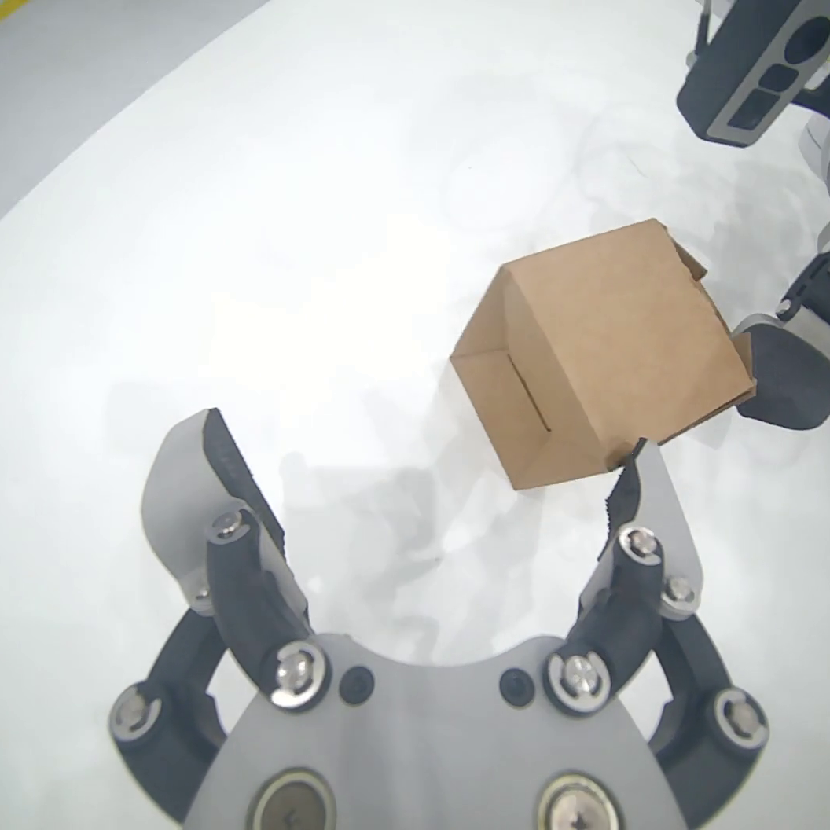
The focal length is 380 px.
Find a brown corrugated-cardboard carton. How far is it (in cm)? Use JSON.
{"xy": [600, 344], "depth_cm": 13.0}
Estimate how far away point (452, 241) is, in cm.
22.5
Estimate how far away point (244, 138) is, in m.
0.213
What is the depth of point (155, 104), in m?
0.206
